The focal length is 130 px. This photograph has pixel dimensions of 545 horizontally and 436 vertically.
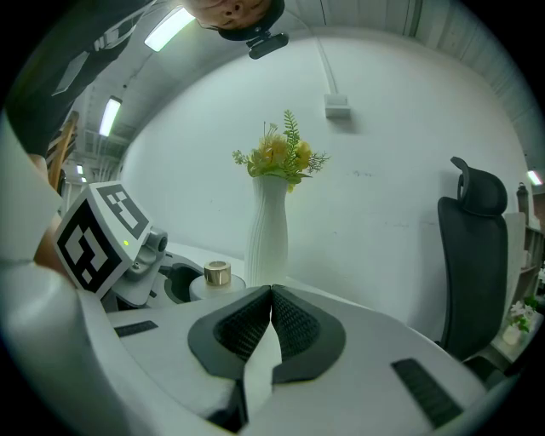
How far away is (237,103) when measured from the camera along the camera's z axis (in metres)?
0.50

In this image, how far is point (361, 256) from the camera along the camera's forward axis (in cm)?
34.1

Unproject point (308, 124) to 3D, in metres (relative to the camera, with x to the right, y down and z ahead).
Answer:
(0.129, -0.329, 0.399)

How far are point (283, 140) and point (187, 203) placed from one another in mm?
632

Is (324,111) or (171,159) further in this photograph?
(171,159)

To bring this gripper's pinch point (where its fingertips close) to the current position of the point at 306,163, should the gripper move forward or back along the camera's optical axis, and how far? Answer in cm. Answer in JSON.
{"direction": "forward", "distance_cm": 12.7}

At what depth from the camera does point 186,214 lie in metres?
0.62

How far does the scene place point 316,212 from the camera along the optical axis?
0.40 m

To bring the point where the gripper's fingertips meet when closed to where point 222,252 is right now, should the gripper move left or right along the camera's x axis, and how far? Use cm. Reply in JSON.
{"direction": "left", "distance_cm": 21.3}

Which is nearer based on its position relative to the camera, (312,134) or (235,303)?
(235,303)

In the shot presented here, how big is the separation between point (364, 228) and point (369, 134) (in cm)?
31.5

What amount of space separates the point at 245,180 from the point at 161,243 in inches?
16.22

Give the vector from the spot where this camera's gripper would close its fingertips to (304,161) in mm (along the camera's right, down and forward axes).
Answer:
(67, -156, 123)

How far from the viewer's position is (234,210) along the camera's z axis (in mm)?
513

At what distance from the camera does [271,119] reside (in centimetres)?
44.8

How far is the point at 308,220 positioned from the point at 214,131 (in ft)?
2.06

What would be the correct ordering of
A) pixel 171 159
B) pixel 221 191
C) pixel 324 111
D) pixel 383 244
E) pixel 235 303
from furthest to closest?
1. pixel 171 159
2. pixel 221 191
3. pixel 324 111
4. pixel 383 244
5. pixel 235 303

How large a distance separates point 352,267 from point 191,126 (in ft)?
3.59

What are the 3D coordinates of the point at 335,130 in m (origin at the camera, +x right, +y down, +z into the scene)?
(0.216, -0.292, 0.368)

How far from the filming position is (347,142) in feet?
1.18

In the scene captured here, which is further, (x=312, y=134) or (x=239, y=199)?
(x=239, y=199)

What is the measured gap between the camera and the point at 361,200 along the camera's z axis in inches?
13.81

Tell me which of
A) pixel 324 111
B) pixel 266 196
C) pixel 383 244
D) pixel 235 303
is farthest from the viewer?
pixel 324 111

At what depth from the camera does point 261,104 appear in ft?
1.51

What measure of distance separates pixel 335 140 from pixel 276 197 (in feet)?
1.09

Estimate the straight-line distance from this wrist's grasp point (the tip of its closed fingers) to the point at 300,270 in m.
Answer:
0.34

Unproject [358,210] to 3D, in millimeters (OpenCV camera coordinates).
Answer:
(262, -14, 354)
